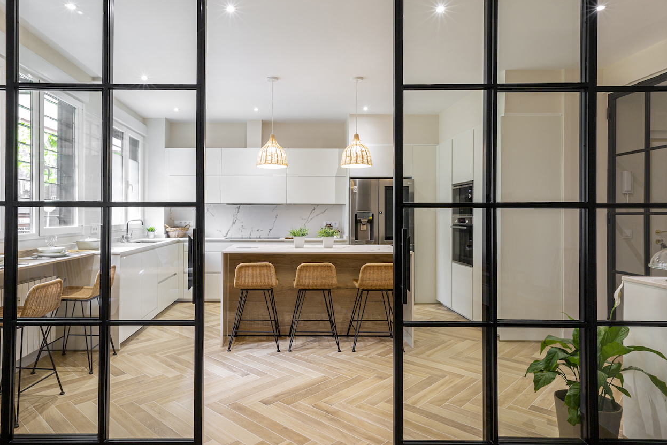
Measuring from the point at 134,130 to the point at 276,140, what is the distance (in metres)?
4.68

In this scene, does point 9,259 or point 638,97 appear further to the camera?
point 638,97

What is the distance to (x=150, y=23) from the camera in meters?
1.96

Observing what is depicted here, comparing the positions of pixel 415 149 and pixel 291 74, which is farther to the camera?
pixel 291 74

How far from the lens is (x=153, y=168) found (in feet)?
6.27

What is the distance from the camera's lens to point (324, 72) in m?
4.49

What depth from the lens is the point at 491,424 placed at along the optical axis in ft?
6.81

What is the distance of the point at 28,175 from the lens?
1845 millimetres

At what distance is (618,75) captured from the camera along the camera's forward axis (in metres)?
2.22

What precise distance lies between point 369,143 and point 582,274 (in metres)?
4.22

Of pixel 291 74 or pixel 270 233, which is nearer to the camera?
pixel 291 74

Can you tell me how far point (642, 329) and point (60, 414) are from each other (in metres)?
2.77

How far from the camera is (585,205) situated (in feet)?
7.05

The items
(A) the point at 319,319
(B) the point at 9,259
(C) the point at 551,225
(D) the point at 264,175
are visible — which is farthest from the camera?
(D) the point at 264,175

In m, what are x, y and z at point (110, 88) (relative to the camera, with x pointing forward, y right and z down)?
(1.91, -1.04, -0.62)

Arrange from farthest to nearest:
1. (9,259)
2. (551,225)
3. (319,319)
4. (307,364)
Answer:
(319,319), (307,364), (551,225), (9,259)

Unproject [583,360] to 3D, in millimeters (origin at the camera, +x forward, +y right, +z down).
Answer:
(2146, 1144, 645)

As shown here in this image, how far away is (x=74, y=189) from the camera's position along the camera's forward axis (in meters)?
1.87

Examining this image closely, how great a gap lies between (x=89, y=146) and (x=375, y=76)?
3.40 meters

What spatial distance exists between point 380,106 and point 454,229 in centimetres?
401

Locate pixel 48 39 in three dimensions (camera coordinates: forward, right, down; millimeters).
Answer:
(1888, -1327, -848)

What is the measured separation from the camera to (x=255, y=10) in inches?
125

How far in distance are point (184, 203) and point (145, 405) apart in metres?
0.96
